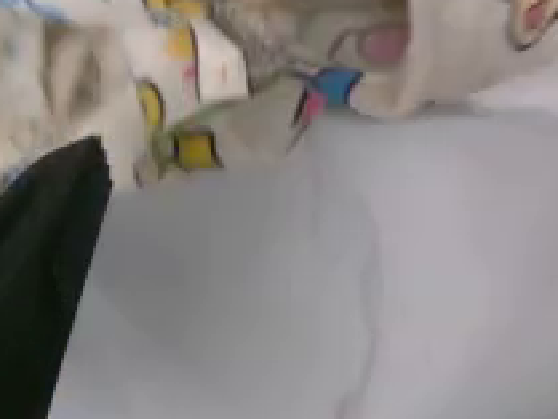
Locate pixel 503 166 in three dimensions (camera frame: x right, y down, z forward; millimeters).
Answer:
(196, -38, 749)

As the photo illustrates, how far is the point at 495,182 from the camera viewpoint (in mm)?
747

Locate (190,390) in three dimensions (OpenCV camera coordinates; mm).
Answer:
(-69, 141, 692)

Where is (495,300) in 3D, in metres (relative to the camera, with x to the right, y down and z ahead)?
(0.190, 0.080, 0.758)

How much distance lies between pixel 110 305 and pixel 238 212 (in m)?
0.119

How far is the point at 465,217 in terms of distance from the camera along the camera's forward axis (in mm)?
741

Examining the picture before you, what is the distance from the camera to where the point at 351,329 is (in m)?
0.724

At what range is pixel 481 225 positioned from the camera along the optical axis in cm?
74.6

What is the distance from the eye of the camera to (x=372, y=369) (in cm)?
73.4

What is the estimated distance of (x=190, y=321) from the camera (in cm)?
68.5

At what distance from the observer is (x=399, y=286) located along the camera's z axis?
2.395 ft

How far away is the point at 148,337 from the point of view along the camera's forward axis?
26.70 inches

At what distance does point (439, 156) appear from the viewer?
2.393 ft

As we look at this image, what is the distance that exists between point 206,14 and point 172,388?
0.511m
